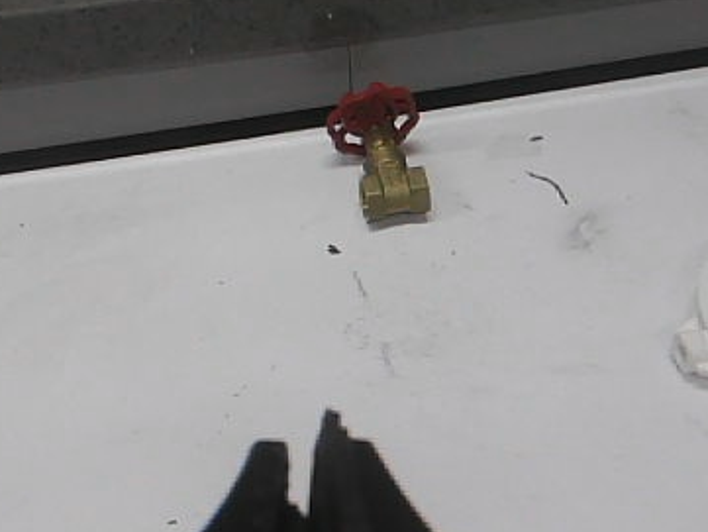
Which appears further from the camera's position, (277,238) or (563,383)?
(277,238)

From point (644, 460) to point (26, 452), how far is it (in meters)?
0.255

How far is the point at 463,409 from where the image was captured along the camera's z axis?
0.412 m

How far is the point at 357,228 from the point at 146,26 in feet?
0.513

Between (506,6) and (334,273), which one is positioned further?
(506,6)

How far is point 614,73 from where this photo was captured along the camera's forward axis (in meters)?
0.598

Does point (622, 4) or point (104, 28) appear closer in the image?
point (104, 28)

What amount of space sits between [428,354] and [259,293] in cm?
9.1

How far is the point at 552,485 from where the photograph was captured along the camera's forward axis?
15.02 inches

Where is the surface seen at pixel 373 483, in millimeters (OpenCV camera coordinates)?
(2, 25, 109)

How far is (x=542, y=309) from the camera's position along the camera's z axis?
45.5cm

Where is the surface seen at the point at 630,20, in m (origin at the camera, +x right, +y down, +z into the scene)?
(0.161, -0.143, 0.576)

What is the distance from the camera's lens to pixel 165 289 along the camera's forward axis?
47.7cm

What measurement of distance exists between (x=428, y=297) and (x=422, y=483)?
108 millimetres

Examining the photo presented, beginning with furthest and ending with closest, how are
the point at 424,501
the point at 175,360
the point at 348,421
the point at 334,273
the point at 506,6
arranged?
the point at 506,6
the point at 334,273
the point at 175,360
the point at 348,421
the point at 424,501

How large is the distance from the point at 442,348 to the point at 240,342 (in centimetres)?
9.4

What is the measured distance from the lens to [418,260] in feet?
1.591

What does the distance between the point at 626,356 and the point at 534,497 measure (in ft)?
0.292

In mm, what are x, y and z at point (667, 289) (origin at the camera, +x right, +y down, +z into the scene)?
(148, 11, 462)

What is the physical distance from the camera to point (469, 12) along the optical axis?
1.792 ft

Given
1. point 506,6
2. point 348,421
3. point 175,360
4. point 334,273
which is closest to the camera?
point 348,421

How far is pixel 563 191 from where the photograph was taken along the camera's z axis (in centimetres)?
52.1

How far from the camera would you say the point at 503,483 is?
383mm
